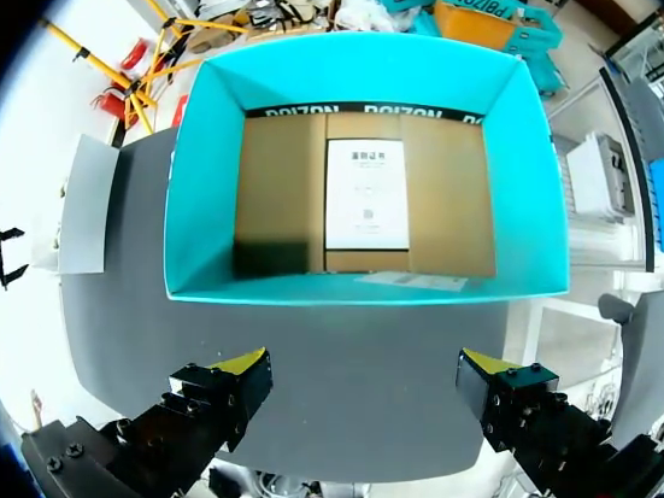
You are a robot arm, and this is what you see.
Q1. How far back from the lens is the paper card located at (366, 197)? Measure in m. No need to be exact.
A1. 0.35 m

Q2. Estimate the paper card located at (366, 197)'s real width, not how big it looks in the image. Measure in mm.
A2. 114 mm

